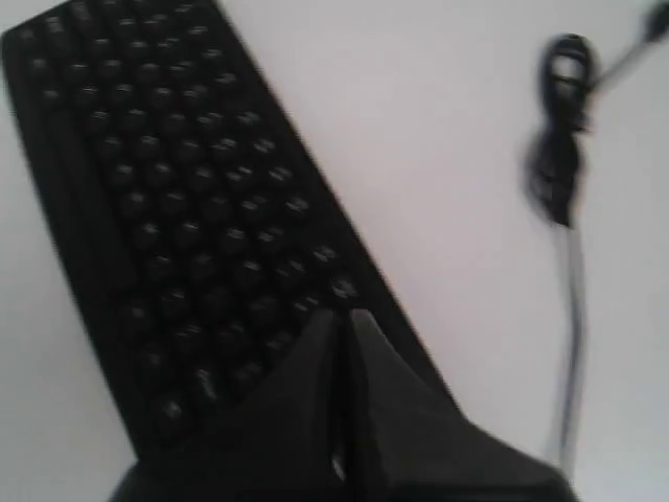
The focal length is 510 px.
Prompt: Advance the TCP 0.13 m along its approach direction: would it remain short of the space bar?
Response: yes

Prompt: Left or right of the claw is the space bar? Use a full sentence.
Response: To reach the space bar, the hand has to go left.

